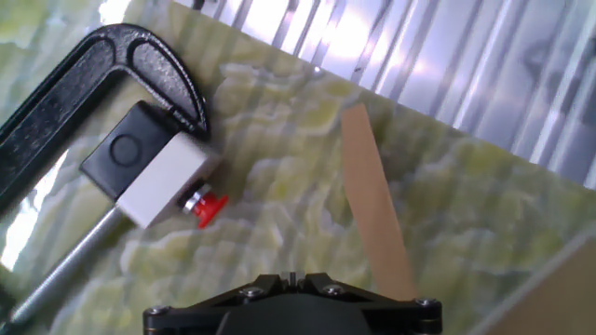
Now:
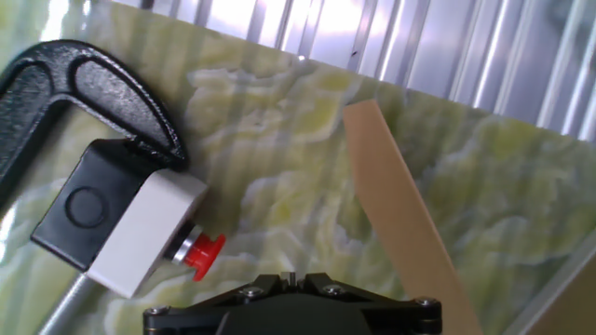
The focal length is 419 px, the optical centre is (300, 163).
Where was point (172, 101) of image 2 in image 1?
[204, 84]
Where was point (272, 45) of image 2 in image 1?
[291, 52]
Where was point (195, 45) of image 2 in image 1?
[230, 43]
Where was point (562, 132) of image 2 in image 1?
[532, 160]
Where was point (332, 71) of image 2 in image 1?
[338, 79]
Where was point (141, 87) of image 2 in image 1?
[182, 68]
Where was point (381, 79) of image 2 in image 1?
[376, 93]
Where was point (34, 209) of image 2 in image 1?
[81, 154]
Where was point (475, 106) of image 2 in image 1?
[455, 127]
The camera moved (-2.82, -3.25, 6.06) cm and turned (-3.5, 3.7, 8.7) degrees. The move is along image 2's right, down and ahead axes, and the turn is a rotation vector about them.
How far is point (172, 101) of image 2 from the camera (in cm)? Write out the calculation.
In image 1: (204, 84)
Lens distortion: small
With the camera's turn undone = (204, 84) rotated by (3.5, -3.7, -8.7) degrees = (160, 74)
Parallax in y = 74 - 101 = -27 px
Pixels from centre = 74 - 163 = -89 px
Depth = (focal length * move down - pixels from centre * move ahead) / parallax = (419 * (-3.25) - (-89) * 6.06) / (-27) = (-1361.75 - (-539.34)) / (-27) = -822.41 / (-27) = 30.5 cm
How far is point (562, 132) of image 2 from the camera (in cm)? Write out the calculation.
In image 1: (532, 160)
Lens distortion: small
With the camera's turn undone = (532, 160) rotated by (3.5, -3.7, -8.7) degrees = (494, 103)
Parallax in x = 494 - 562 = -68 px
Pixels from centre = 494 - 300 = 194 px
Depth = (focal length * move right - pixels from centre * move ahead) / parallax = (419 * (-2.82) - 194 * 6.06) / (-68) = (-1181.58 - 1175.64) / (-68) = -2357.22 / (-68) = 34.7 cm
